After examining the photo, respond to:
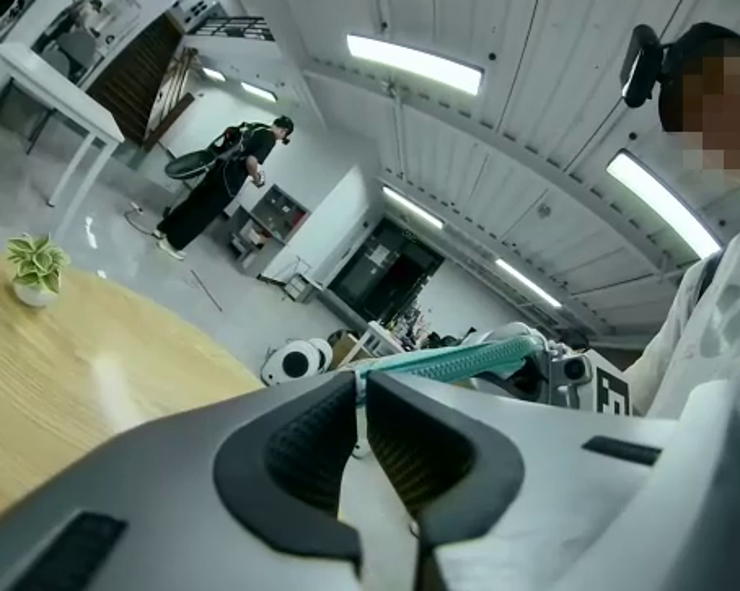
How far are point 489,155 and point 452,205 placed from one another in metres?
1.619

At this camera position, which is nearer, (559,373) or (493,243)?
(559,373)

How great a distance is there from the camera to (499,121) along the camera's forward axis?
178.8 centimetres

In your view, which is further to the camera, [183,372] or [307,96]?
[307,96]

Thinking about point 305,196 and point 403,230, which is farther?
point 403,230

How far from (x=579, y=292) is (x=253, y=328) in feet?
15.031

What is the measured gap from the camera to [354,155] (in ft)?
11.444

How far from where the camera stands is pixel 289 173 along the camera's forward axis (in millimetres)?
3542

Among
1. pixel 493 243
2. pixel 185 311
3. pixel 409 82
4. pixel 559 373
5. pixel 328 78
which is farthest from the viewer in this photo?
pixel 493 243

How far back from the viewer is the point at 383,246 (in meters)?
5.031

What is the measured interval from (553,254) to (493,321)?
210.1cm

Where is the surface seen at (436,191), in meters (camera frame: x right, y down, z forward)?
(1.136, -1.733, 3.836)

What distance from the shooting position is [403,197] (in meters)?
4.018

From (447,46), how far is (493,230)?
2873mm

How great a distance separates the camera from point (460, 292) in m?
4.920

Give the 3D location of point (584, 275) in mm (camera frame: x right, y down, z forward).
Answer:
(3022, -161, 2883)

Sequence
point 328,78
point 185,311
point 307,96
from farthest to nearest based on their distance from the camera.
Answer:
1. point 307,96
2. point 328,78
3. point 185,311

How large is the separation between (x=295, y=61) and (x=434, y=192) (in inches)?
116.91

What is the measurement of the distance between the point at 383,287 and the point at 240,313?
10.249ft

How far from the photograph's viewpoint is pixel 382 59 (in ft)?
4.665

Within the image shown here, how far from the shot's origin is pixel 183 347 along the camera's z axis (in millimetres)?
364

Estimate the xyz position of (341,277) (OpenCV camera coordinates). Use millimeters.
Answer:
(-591, -364, 5071)

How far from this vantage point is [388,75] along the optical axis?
6.682 feet
